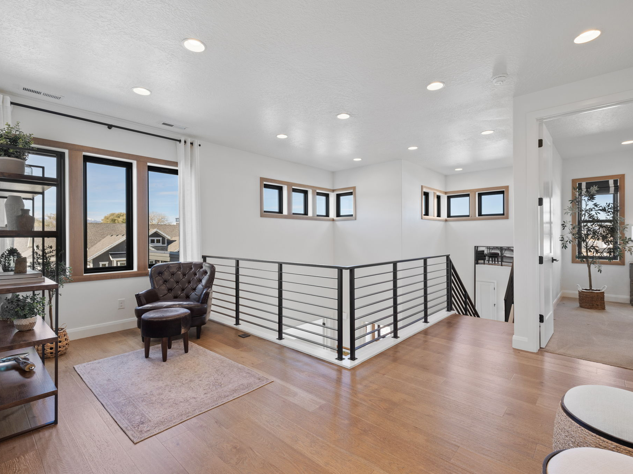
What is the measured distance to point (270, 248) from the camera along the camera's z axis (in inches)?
240

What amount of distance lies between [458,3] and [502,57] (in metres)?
0.87

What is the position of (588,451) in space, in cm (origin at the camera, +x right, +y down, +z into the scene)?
(90, 71, 108)

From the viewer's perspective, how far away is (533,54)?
8.53 feet

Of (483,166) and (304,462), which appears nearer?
(304,462)

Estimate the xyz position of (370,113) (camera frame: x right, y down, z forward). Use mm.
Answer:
(645, -1472, 3916)

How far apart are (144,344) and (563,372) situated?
3.89m

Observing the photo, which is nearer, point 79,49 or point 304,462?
point 304,462

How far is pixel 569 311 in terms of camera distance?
5028mm

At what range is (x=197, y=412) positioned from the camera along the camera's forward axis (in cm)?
232

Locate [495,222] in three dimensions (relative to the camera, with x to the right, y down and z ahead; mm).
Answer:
(3808, -311, 6957)

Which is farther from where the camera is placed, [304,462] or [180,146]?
[180,146]

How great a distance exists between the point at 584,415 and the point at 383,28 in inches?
97.9

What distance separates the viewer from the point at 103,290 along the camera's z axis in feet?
13.6

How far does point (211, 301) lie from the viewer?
14.8ft

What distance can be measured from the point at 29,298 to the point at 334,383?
92.0 inches

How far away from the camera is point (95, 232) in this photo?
4154 millimetres

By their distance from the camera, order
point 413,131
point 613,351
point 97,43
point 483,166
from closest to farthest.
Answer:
point 97,43
point 613,351
point 413,131
point 483,166

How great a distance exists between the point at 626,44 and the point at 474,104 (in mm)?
1295

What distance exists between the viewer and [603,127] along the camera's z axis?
14.1 feet

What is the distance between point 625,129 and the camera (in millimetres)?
4385

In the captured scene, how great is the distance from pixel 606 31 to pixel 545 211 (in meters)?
1.71

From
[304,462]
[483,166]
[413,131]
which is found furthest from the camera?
[483,166]
